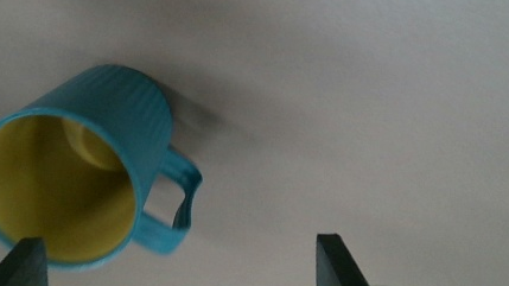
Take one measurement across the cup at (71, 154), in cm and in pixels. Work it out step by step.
Physical size ≈ 8.4 cm
Edge pixels: (44, 94), (117, 253)
Size in the image = sqrt((117 - 44)^2 + (253 - 94)^2) = 175 px
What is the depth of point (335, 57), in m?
0.273
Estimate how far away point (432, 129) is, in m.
0.276
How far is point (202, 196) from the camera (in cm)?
30.7
